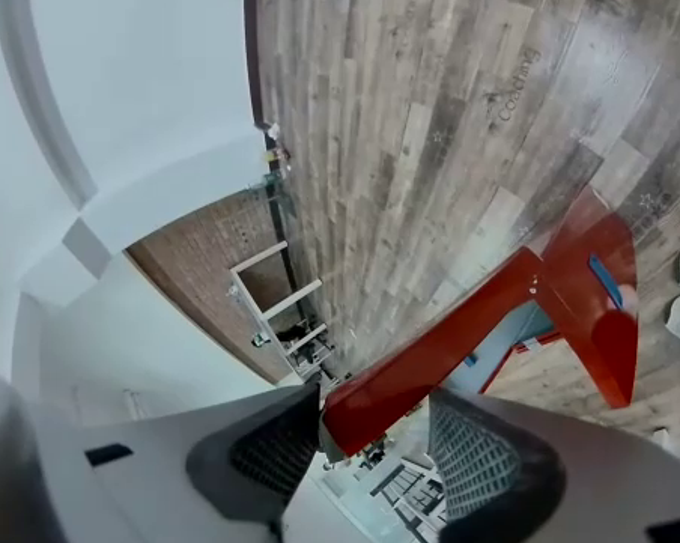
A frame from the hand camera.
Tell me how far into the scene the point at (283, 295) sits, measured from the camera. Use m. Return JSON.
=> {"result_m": 3.33}
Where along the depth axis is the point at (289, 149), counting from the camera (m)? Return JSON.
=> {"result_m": 1.51}
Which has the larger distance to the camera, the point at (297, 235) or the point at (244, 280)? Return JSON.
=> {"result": "point at (244, 280)"}
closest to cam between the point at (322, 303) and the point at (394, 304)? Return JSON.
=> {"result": "point at (394, 304)"}
